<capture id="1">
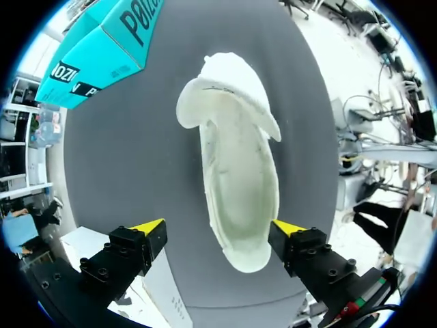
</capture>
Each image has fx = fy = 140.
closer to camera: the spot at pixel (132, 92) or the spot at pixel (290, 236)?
the spot at pixel (290, 236)
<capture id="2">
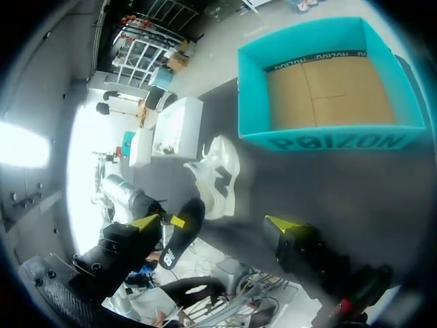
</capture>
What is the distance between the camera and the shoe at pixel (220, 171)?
roughly 45.7 centimetres
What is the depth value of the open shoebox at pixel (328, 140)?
roughly 20.8 centimetres
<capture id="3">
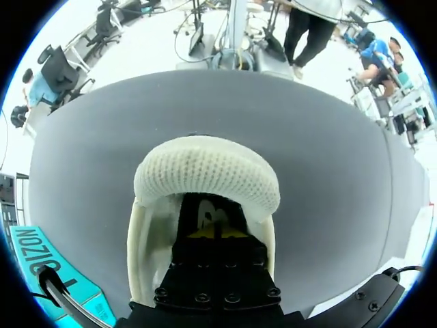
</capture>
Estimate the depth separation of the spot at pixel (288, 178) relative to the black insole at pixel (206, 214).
roughly 3.7 centimetres
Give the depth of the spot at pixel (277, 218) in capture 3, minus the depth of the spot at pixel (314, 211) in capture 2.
-14.4 centimetres
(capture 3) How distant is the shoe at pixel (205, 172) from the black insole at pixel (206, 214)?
roughly 5.9 centimetres
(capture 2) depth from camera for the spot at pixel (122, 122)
roughly 371.7 centimetres
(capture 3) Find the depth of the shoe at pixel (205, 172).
roughly 6.5 centimetres
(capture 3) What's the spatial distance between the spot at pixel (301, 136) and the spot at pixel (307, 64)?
roughly 176.5 centimetres
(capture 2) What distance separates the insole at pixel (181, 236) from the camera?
roughly 38.6 centimetres
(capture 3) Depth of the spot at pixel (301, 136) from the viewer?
roughly 15.7 centimetres
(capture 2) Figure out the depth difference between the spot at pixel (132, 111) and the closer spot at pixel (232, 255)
roughly 348.8 centimetres
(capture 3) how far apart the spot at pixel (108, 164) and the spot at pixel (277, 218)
roughly 22.2 centimetres
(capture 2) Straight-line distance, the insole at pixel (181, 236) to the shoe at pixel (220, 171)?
roughly 23.8 centimetres
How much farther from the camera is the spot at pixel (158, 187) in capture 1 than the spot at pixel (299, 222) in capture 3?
9.1 centimetres
